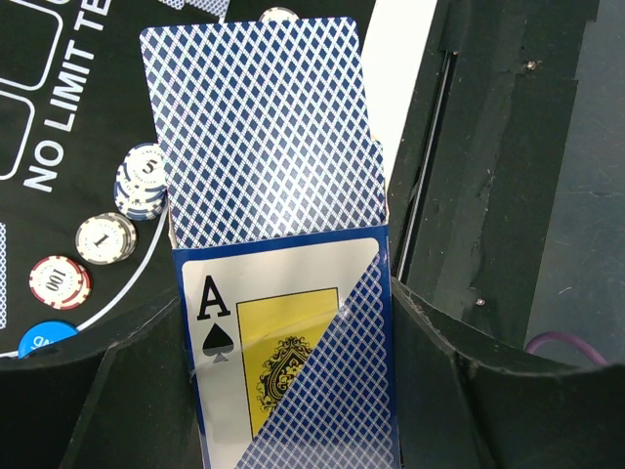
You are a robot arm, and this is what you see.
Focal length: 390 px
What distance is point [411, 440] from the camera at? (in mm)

101 mm.

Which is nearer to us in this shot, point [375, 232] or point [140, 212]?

Point [375, 232].

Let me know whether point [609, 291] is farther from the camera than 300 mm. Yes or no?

Yes.

